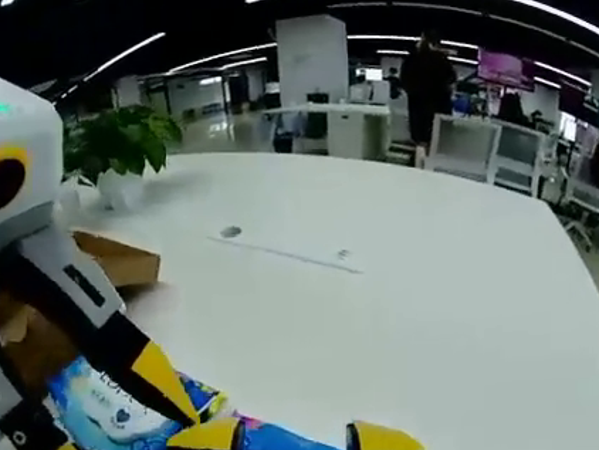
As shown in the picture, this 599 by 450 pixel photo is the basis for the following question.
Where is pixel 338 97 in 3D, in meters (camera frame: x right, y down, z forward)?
(0.712, -2.393, 5.190)

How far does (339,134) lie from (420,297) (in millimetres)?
2941

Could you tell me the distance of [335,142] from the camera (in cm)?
315.1

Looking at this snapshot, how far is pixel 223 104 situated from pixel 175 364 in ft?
20.773

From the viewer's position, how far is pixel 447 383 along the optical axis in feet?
0.785

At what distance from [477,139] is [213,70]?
5.527 meters

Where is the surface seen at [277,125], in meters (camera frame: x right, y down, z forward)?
(-0.336, -1.592, 4.590)

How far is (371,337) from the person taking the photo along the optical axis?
30.5 centimetres

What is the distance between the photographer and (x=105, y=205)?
817 mm

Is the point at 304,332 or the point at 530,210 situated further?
the point at 530,210

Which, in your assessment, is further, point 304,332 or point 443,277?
point 443,277

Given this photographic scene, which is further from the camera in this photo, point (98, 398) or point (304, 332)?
point (304, 332)

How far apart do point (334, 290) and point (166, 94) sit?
6639 millimetres

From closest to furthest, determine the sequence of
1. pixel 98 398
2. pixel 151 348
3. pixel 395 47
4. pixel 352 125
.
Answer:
pixel 151 348, pixel 98 398, pixel 352 125, pixel 395 47

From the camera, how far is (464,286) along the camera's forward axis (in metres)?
0.374

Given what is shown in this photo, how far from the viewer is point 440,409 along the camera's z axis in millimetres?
215

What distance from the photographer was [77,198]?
75.3 centimetres

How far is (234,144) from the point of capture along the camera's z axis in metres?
4.794

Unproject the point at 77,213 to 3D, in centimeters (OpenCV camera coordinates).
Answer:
(-68.3, -7.1, 75.1)

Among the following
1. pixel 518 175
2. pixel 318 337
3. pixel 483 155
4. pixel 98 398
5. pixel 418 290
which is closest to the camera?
pixel 98 398

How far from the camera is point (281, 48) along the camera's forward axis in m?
5.004

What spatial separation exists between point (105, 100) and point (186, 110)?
185.5cm

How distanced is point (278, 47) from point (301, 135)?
81.16 inches
